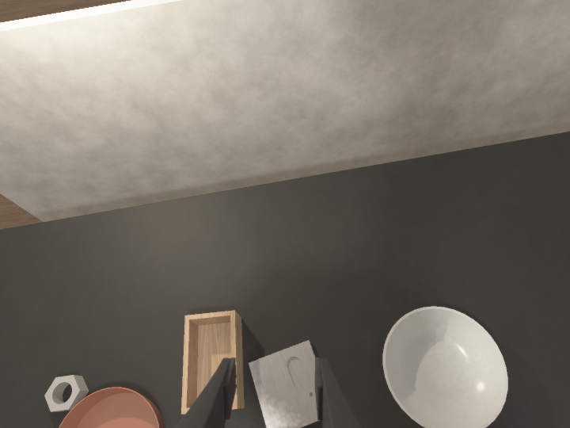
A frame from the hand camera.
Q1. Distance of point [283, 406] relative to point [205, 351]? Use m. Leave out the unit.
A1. 0.119

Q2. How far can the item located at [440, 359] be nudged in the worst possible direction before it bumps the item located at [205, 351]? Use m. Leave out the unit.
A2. 0.170

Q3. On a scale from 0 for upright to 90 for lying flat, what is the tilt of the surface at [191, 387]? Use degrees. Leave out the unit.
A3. 0

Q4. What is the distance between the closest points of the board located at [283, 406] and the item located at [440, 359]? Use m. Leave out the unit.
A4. 0.070

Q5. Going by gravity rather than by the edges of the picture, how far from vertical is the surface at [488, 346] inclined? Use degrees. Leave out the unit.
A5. 31

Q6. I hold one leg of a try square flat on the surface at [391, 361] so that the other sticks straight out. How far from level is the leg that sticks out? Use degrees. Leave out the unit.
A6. 40

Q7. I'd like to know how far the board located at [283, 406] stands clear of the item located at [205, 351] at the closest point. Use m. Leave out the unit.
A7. 0.008

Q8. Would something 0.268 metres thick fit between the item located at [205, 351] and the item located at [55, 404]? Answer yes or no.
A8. No.

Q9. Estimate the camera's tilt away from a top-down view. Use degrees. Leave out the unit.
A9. 27

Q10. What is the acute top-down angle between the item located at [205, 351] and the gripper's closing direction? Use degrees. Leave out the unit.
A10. 85

